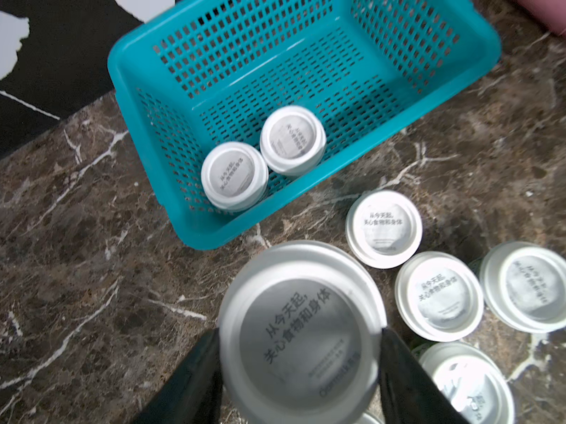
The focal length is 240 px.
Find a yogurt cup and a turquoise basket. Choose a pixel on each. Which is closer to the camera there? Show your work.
Yogurt cup: pixel (302, 314), depth ≈ 9.6 cm
Turquoise basket: pixel (370, 60), depth ≈ 35.4 cm
Comparison: 9.6 < 35.4
Closer to the camera: yogurt cup
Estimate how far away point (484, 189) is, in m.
0.298
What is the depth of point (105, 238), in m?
0.337
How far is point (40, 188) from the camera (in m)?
0.367
